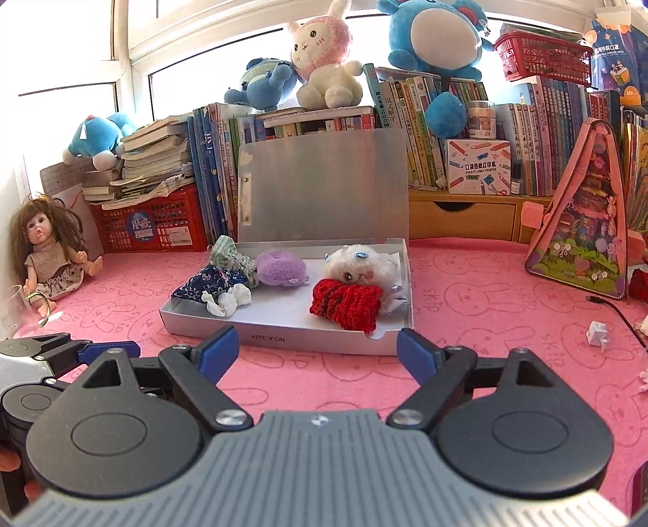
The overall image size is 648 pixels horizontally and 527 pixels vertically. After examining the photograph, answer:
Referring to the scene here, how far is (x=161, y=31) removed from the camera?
59.2 centimetres

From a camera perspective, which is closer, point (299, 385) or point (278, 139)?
point (299, 385)

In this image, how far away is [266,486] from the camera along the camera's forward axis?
38 mm

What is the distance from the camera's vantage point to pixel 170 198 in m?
0.57

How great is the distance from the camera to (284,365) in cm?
28.5

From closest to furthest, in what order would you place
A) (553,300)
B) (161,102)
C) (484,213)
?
(553,300), (484,213), (161,102)

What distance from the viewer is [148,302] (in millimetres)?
419

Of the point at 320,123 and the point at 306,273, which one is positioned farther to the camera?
the point at 320,123

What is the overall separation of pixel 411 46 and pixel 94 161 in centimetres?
71.7

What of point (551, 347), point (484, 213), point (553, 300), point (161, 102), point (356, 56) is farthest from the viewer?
point (161, 102)

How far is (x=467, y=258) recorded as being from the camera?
1.485ft

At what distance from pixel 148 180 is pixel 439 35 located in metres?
0.64

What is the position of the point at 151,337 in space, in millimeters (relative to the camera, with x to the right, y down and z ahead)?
(-220, 103, 340)

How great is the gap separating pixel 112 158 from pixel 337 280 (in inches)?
23.96

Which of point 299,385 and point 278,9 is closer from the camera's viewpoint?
point 299,385

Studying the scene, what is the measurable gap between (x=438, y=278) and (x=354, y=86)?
38.3cm

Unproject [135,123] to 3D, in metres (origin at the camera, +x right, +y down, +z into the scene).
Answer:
(-0.492, -0.357, 0.633)

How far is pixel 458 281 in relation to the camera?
392 millimetres

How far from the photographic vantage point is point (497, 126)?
431 mm

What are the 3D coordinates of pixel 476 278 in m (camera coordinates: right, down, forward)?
(0.223, 0.029, 0.392)

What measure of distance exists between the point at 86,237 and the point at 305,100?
652 mm

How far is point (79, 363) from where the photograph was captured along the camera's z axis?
164 millimetres

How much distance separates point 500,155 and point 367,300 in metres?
0.36
